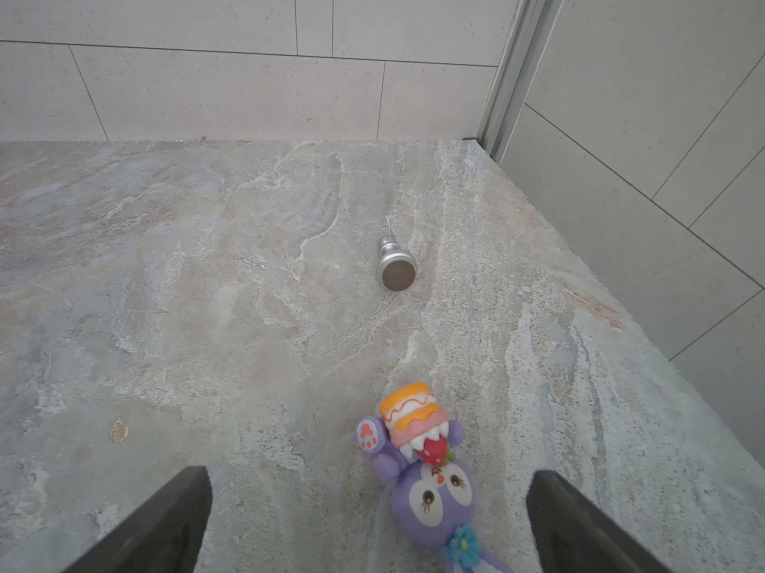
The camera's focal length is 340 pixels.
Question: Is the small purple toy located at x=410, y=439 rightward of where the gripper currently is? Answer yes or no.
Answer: Yes

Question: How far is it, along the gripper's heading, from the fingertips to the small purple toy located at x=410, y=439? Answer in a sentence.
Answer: The gripper's remaining advance to be level with the small purple toy located at x=410, y=439 is 35 mm.

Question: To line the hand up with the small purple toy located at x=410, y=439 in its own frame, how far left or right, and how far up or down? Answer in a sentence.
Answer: To line the gripper up with the small purple toy located at x=410, y=439 in its own frame, it should move 17 mm to the right and 24 mm down.

